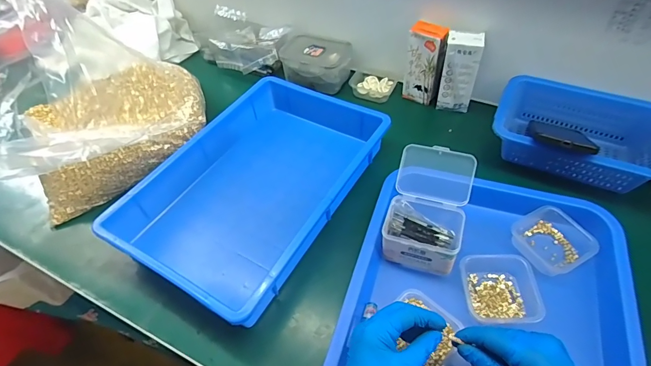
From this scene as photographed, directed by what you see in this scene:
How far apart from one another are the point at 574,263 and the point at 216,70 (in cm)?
73.4

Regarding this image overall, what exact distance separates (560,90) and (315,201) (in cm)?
42.2

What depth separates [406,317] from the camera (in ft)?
1.086

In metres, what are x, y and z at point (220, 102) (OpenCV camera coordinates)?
(-0.211, -0.163, 0.771)

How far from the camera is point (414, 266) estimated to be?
471 millimetres

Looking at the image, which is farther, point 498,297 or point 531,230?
point 531,230

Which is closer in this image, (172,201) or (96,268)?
(96,268)

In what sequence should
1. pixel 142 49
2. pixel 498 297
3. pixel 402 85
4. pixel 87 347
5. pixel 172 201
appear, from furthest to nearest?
pixel 87 347 → pixel 142 49 → pixel 402 85 → pixel 172 201 → pixel 498 297

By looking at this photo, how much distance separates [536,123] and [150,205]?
61.1 cm

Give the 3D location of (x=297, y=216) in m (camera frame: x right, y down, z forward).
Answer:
(-0.039, 0.047, 0.526)

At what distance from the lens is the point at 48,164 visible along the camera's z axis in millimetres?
452

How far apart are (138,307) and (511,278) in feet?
1.495

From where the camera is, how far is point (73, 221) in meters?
0.570

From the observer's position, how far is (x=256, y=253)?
50.3 centimetres

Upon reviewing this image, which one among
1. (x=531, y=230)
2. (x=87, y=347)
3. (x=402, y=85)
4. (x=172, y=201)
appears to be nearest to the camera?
(x=531, y=230)

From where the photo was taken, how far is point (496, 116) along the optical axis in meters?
0.542

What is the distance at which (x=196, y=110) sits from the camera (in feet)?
1.963

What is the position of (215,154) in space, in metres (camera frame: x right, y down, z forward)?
(-0.173, -0.045, 0.600)

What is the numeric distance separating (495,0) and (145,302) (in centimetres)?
80.6

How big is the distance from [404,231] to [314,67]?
0.359 metres

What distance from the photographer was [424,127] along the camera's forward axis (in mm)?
709

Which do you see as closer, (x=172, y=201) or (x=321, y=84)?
(x=172, y=201)

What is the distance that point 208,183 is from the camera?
58.8 cm
